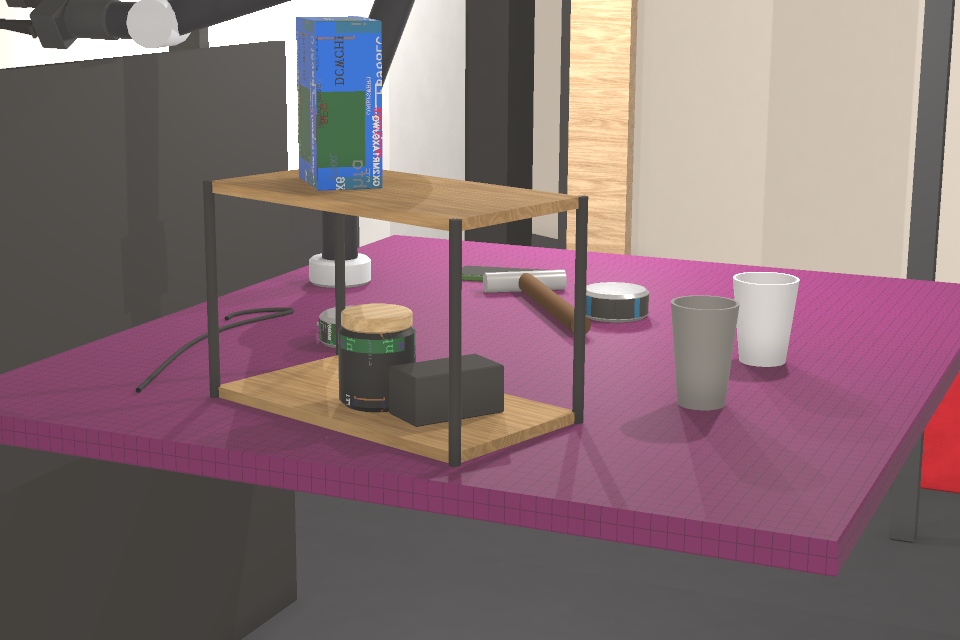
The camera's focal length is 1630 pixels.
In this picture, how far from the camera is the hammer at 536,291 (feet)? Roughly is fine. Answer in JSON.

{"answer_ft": 7}

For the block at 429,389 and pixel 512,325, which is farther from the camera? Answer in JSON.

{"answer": "pixel 512,325"}

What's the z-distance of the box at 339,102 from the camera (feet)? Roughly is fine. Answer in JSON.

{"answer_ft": 5}

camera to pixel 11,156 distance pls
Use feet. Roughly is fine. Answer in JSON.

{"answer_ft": 7}

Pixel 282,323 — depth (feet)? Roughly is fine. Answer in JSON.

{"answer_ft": 7}

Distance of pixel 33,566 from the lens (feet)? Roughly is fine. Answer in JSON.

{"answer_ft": 7}

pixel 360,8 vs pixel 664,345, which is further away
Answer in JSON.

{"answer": "pixel 360,8"}

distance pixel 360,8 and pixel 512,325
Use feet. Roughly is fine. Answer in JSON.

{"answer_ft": 6}

